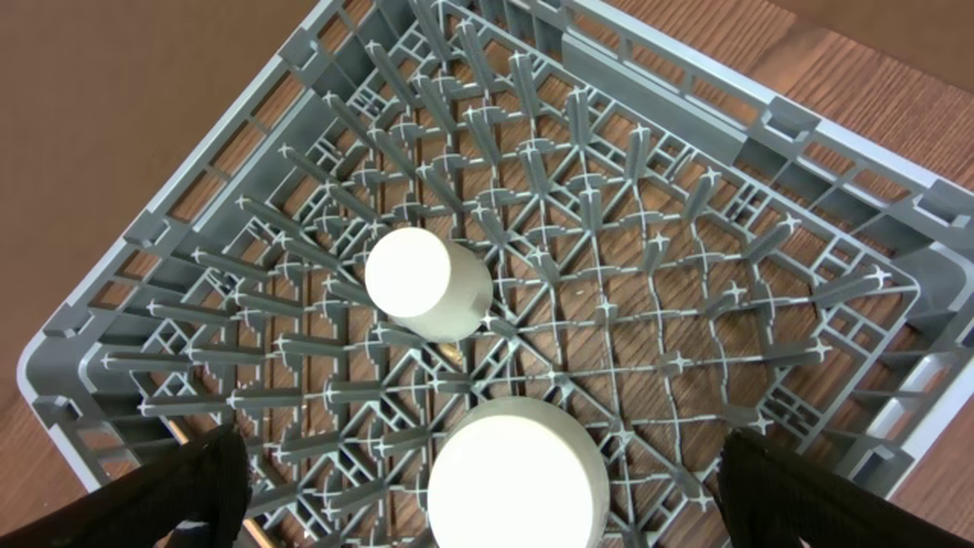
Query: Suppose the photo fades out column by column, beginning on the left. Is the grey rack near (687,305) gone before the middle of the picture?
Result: no
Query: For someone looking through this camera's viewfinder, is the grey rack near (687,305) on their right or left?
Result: right
